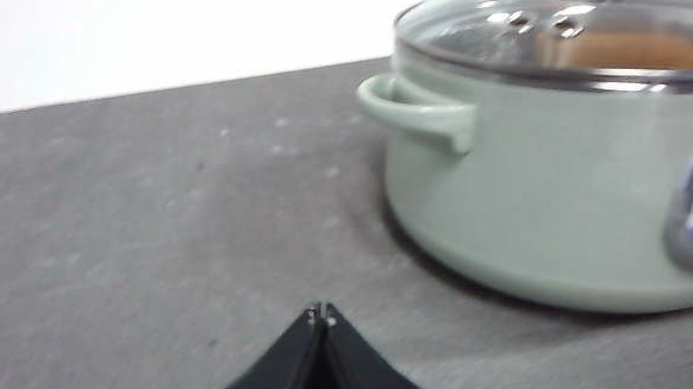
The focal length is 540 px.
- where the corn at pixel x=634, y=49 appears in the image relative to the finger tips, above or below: above
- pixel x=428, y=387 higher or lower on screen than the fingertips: lower
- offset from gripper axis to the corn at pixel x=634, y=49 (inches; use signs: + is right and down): [8.3, -1.8]
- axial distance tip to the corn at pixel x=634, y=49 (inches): 10.4
